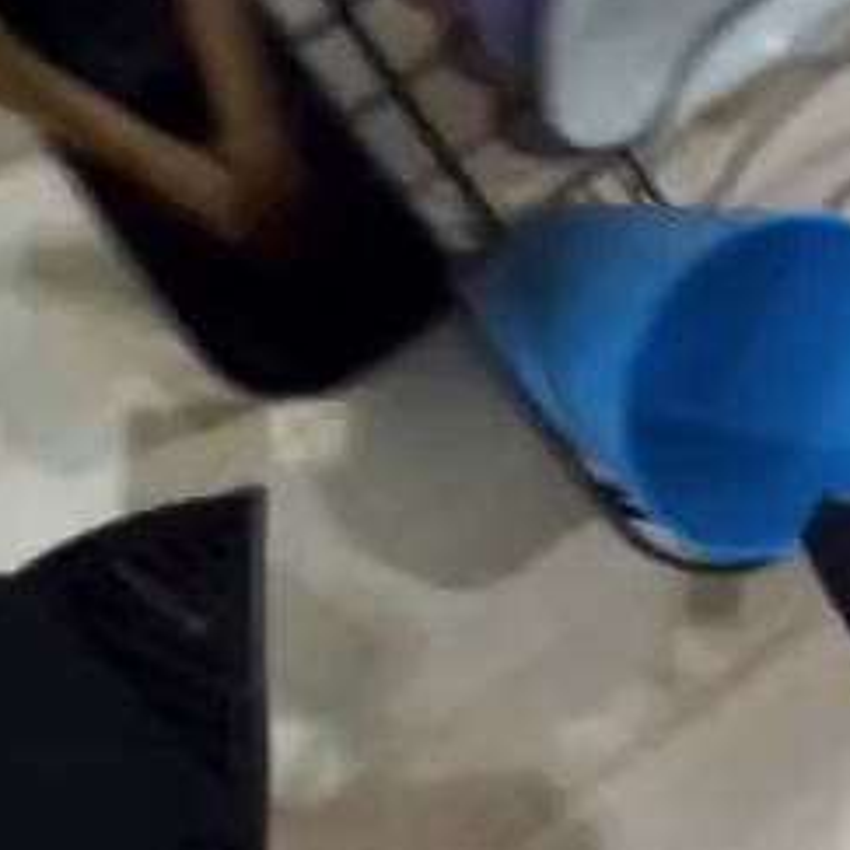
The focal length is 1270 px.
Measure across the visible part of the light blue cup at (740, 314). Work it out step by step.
Physical size ≈ 7.2 cm
Endpoints: (598, 463), (836, 215)
Apparent size = √((836 - 598)² + (463 - 215)²) = 344 px
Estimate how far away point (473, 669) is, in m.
0.383
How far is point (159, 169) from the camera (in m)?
0.271
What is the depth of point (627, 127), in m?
0.358
